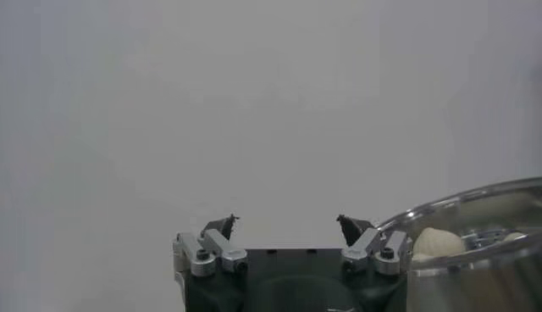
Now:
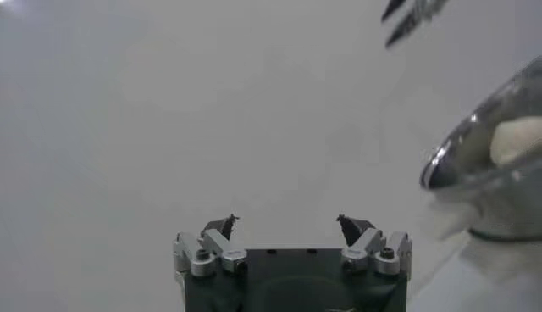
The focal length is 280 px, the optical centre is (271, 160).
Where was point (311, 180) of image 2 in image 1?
[268, 204]
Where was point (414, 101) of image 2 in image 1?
[379, 176]
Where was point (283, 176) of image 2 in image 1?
[246, 190]
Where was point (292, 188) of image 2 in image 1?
[249, 204]
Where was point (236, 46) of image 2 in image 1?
[256, 61]
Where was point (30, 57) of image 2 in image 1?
out of view
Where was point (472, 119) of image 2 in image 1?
[412, 214]
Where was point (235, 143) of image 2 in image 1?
[217, 144]
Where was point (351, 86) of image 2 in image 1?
[335, 140]
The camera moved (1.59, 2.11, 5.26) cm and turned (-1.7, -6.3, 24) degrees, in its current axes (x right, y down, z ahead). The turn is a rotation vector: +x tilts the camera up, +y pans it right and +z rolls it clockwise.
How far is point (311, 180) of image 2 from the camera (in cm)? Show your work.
Match in image 1: (268, 204)
Lens distortion: small
With the camera's turn undone = (268, 204) rotated by (1.7, 6.3, -24) degrees = (315, 187)
Disparity in y = 187 − 180 = 7 px, too small to triangulate
Depth ≈ 66.3 cm
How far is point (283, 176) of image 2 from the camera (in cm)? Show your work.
Match in image 1: (246, 190)
Lens distortion: small
With the camera's turn undone = (246, 190) rotated by (1.7, 6.3, -24) degrees = (289, 183)
Disparity in y = 183 − 176 = 7 px, too small to triangulate
Depth ≈ 67.1 cm
